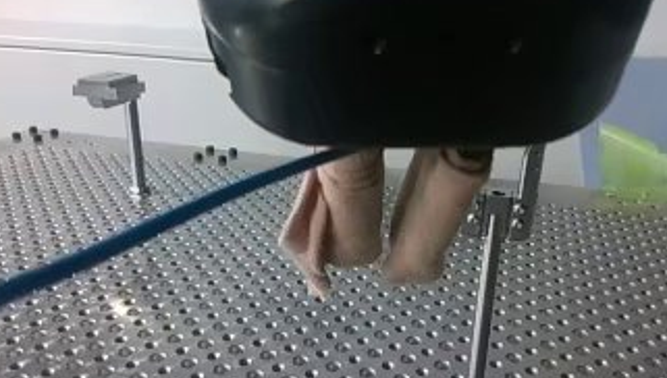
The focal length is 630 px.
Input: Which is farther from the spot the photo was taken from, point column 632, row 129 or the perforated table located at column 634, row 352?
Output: point column 632, row 129
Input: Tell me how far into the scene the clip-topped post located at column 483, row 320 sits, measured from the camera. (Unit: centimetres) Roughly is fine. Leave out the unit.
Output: 30
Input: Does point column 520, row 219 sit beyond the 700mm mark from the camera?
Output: No.
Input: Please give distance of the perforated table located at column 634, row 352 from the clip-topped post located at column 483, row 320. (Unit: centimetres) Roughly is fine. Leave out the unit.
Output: 15
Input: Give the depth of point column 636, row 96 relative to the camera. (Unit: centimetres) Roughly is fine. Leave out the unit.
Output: 90
